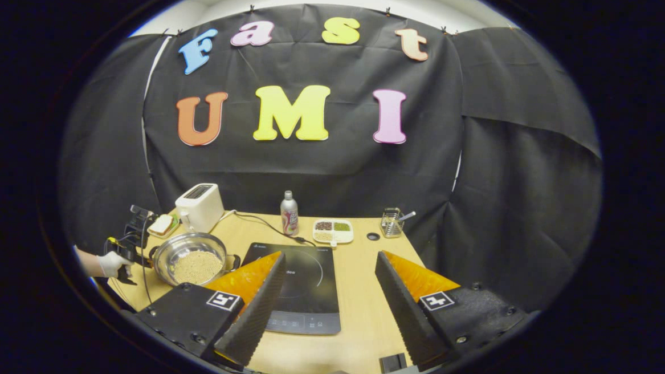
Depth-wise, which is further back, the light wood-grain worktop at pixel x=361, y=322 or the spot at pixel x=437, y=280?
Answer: The light wood-grain worktop at pixel x=361, y=322 is more distant.
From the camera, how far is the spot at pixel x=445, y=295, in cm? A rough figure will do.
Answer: I'd estimate 6cm.
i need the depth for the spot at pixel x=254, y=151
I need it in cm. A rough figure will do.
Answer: It's 80cm away.
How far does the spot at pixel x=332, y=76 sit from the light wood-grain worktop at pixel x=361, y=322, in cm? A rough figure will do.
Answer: My estimate is 103cm.
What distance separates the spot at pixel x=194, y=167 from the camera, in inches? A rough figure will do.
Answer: It's about 31in away.
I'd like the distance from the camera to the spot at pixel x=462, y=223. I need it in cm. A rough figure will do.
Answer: Approximately 77cm.
